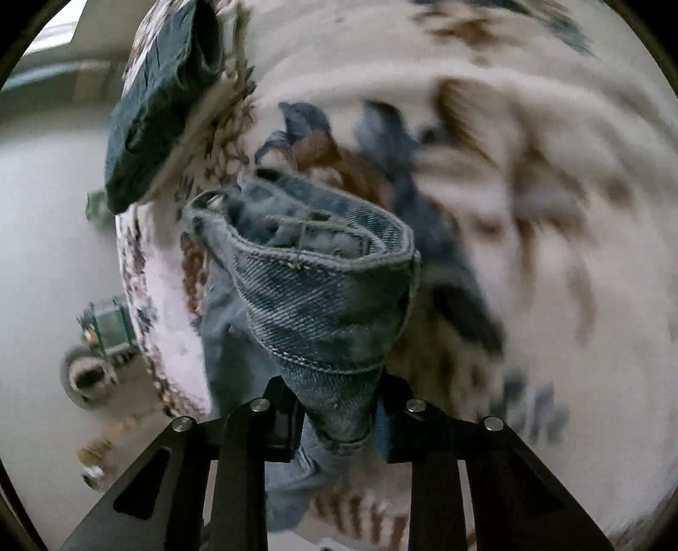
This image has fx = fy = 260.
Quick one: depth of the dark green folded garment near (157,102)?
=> Roughly 7.1 inches from the viewpoint.
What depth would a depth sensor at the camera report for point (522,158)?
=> Close to 3.9 inches.
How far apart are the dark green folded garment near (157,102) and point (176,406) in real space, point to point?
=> About 27.9 inches.
